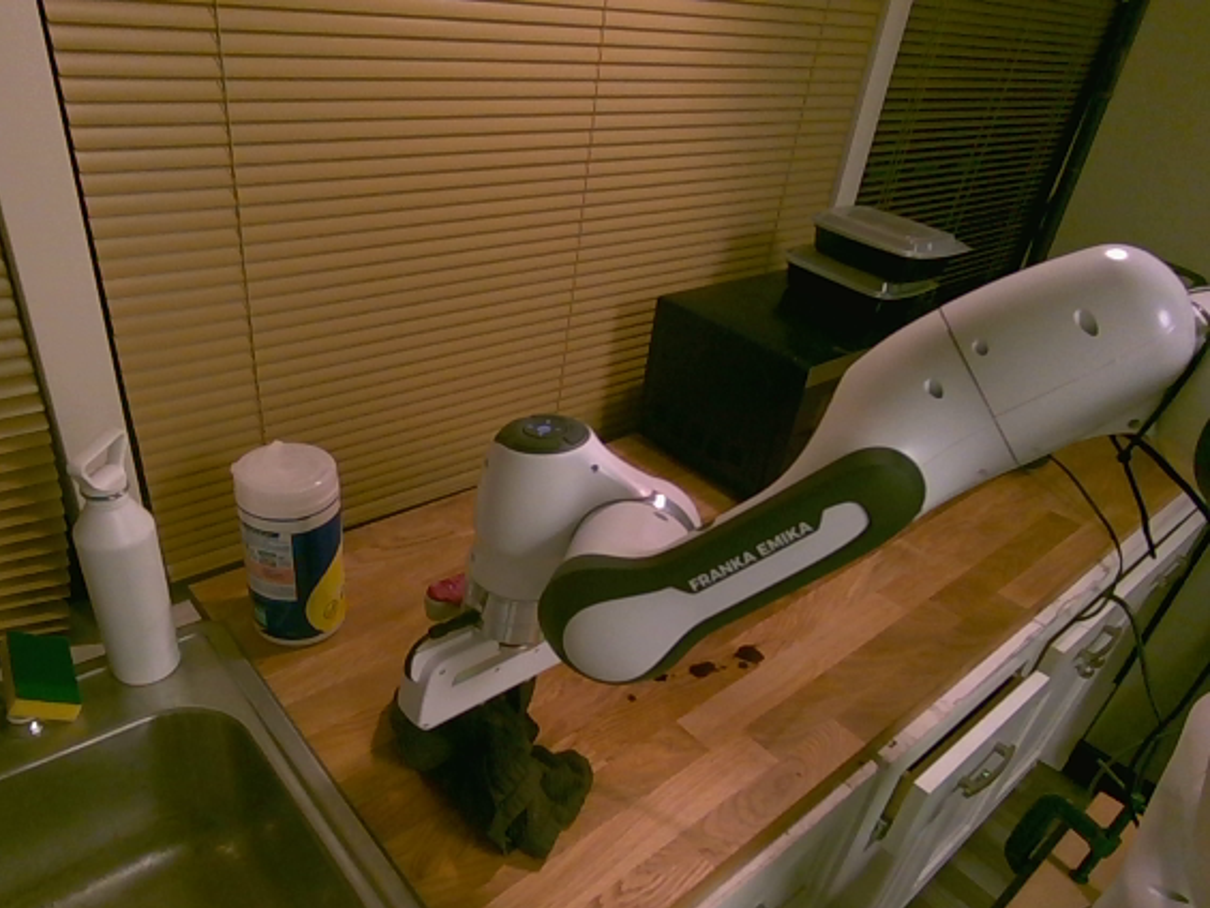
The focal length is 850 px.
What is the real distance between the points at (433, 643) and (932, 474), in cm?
37.7
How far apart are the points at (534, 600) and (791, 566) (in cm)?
21.9
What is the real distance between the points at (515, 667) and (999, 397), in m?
0.427
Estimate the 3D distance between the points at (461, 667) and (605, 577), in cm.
19.3
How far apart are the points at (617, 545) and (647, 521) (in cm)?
4.0
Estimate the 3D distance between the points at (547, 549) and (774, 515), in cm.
18.8
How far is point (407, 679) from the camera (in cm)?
69.3
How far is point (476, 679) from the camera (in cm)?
71.3
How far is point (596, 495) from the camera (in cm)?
63.0
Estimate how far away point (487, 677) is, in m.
0.721
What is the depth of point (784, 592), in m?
0.529
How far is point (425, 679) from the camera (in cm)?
67.5
